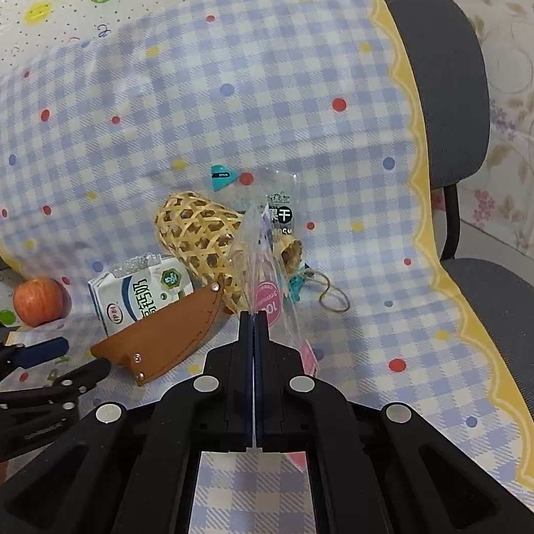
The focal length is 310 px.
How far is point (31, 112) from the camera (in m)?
0.284
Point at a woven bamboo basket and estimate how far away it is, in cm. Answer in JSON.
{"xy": [198, 230], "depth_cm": 27.4}
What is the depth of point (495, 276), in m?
0.272
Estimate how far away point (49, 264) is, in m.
0.369
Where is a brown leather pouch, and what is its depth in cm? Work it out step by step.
Pixel: (162, 339)
Edges: (153, 313), (180, 362)
Size in the image = √((180 - 153)² + (362 - 313)²) = 56 px
Physical size ≈ 4.8 cm
Depth = focal length · physical size / size in the image = 310 · 4.8 / 56 = 26.6 cm
